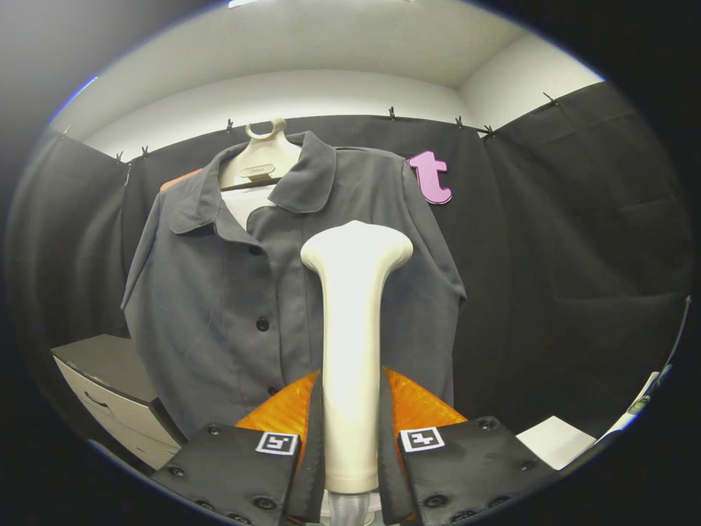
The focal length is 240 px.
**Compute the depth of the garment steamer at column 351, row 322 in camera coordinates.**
about 12.7 cm

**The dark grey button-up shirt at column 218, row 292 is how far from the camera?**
about 24.9 cm

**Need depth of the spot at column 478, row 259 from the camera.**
about 90.4 cm

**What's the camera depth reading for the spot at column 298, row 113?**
about 99.2 cm

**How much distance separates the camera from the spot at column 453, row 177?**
about 94.4 cm

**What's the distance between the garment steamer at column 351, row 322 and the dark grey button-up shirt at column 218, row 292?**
about 19.8 cm

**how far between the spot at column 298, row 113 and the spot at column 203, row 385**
about 132.3 cm

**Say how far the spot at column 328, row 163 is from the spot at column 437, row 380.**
about 32.3 cm

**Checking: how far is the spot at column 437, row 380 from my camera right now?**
about 21.8 cm

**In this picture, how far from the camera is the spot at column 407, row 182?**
about 28.8 cm

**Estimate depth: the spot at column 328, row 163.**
about 28.2 cm

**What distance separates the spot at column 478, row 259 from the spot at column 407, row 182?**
about 77.7 cm

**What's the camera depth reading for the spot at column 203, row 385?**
about 22.7 cm

